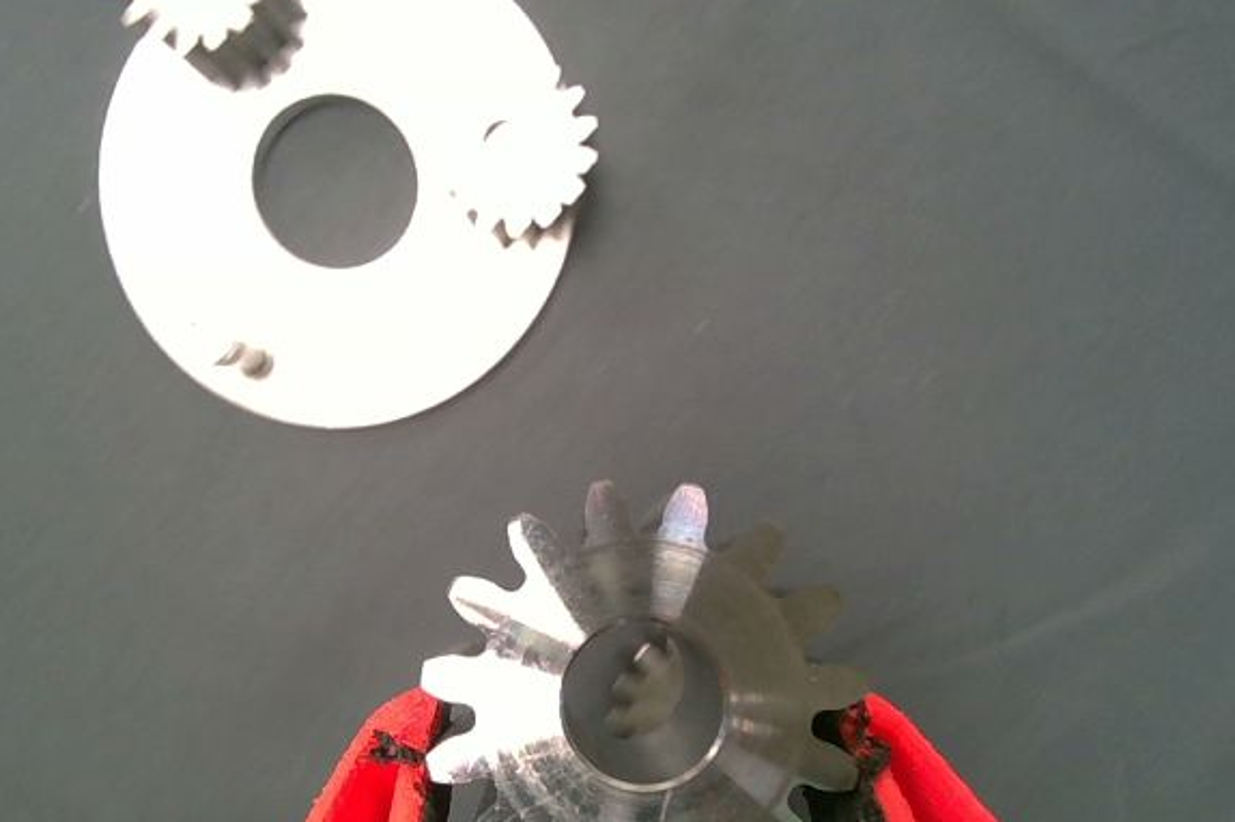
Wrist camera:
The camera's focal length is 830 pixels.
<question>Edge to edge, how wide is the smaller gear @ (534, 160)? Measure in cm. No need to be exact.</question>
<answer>About 4 cm.</answer>
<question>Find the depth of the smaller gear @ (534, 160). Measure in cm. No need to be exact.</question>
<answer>About 21 cm.</answer>
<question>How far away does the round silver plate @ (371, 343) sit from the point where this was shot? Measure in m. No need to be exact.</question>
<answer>About 0.24 m.</answer>
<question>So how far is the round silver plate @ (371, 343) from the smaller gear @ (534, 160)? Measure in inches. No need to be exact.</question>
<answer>About 3 in.</answer>
